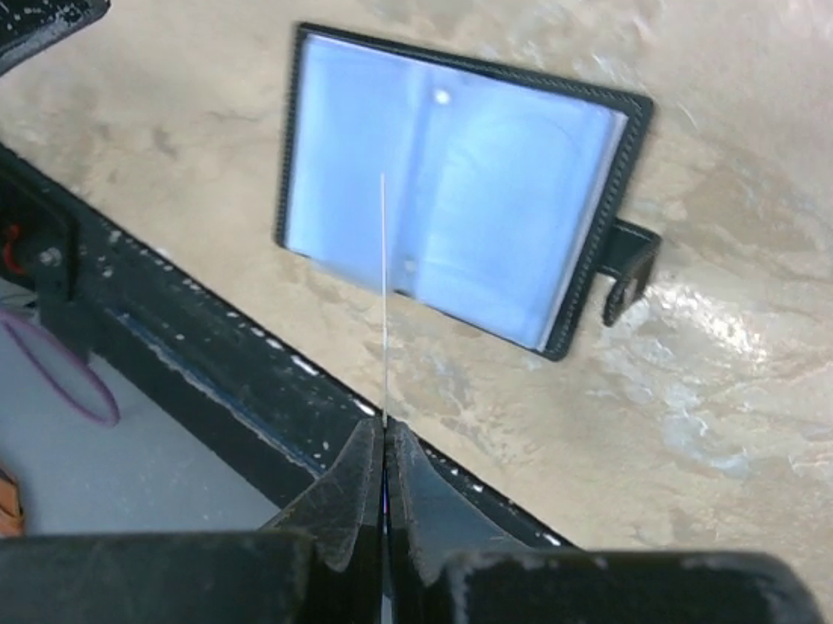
The width of the card holder @ (x=414, y=132) is 10.0 cm.
Relative to the camera, the card holder @ (x=414, y=132) sits at a depth of 24.1 cm.
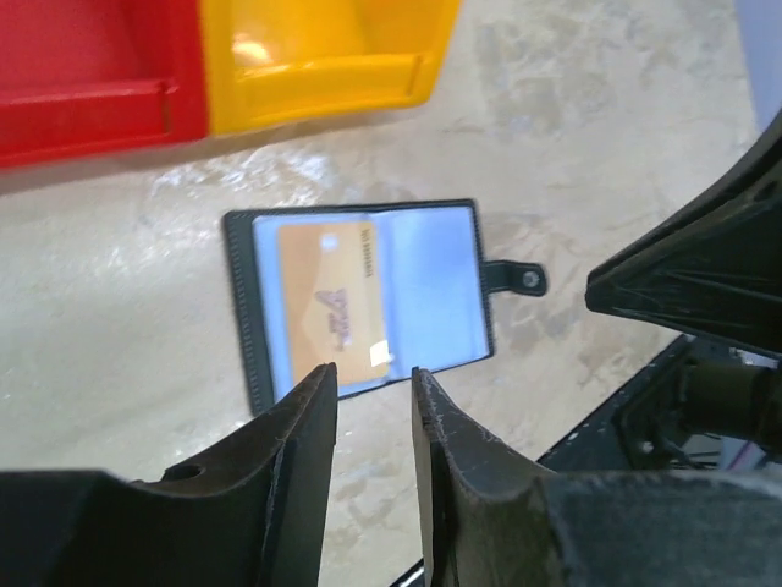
Relative to the camera, the tan card @ (x=330, y=259) sits at a depth of 24.9 cm.
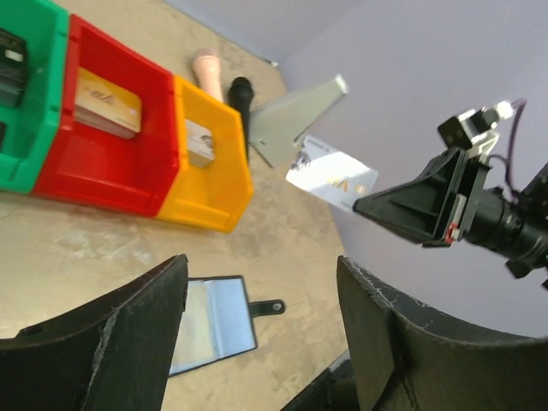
Relative to the camera, the silvery grey card @ (x=324, y=171) sits at a depth of 33.9 cm.
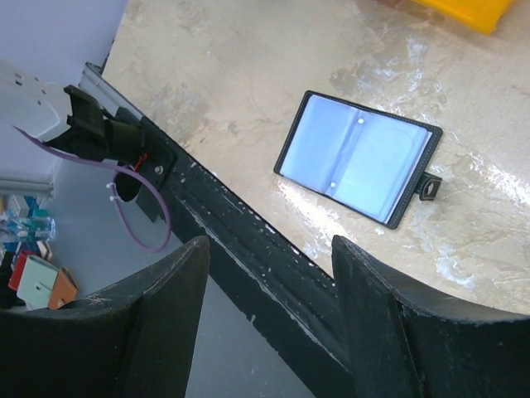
Relative to the camera, the card holder @ (x=363, y=157) sits at a depth of 33.1 cm.
